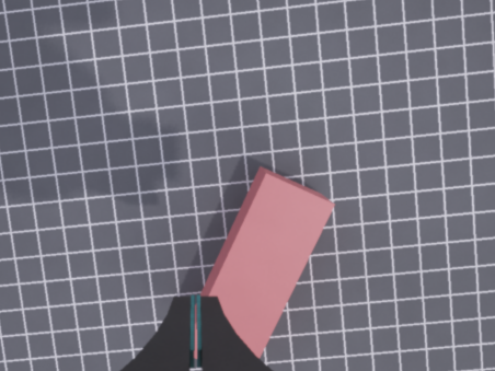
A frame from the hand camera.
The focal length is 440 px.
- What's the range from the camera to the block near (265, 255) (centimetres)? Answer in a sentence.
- The depth is 19 centimetres.
